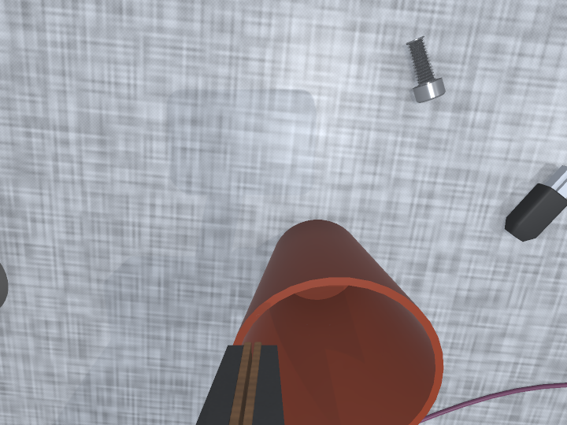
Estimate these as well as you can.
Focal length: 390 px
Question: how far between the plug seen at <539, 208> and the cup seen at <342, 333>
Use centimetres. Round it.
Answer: Roughly 13 centimeters.

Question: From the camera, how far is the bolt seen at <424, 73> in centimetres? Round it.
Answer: Roughly 20 centimeters.

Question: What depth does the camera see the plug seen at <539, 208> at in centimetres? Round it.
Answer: Roughly 22 centimeters.

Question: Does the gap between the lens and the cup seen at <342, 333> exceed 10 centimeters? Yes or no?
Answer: Yes.

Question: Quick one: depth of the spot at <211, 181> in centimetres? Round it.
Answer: Roughly 23 centimeters.

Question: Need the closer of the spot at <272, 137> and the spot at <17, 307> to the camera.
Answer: The spot at <272, 137>.

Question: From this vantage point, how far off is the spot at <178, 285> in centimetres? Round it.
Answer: Roughly 25 centimeters.

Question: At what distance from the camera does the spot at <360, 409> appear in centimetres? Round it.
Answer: Roughly 17 centimeters.

